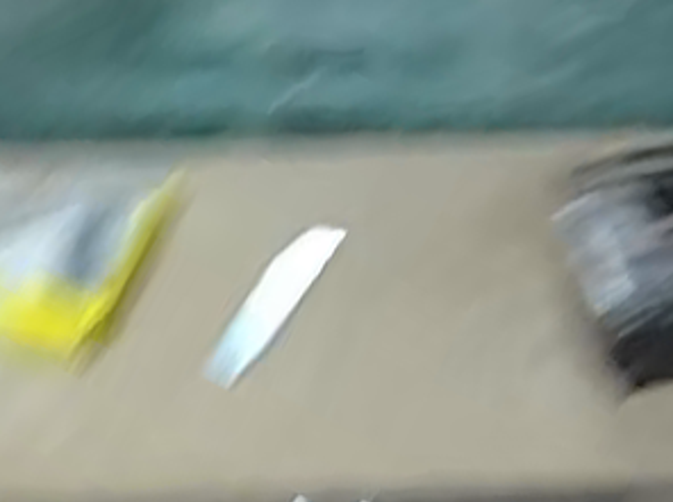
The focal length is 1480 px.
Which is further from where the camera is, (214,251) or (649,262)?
(214,251)

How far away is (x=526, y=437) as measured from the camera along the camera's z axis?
77.6 centimetres

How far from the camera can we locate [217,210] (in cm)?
88.0

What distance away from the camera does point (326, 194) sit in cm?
90.3

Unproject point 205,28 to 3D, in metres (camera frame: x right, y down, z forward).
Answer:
(-0.103, -0.178, 1.206)

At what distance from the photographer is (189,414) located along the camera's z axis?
31.64 inches

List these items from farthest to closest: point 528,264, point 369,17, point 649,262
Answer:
point 369,17 > point 528,264 > point 649,262

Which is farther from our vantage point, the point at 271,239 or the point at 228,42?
the point at 228,42

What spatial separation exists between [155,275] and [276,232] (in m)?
0.07

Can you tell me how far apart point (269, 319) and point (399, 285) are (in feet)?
0.26

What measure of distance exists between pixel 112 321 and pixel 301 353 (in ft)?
0.35

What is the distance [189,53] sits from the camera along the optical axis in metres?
1.21

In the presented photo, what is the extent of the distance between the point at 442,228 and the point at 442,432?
0.477 ft

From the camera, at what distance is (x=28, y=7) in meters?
1.22

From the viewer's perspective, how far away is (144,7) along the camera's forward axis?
3.977 ft

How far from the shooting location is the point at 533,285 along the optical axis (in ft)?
2.75

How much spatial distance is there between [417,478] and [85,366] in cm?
19.1

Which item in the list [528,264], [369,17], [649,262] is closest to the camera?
[649,262]

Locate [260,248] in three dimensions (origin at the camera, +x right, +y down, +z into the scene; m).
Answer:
(-0.044, -0.001, 0.868)

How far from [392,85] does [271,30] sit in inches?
4.11

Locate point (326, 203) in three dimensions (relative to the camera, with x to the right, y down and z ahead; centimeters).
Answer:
(-0.6, -2.9, 89.6)

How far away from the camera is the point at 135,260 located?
87.1 cm
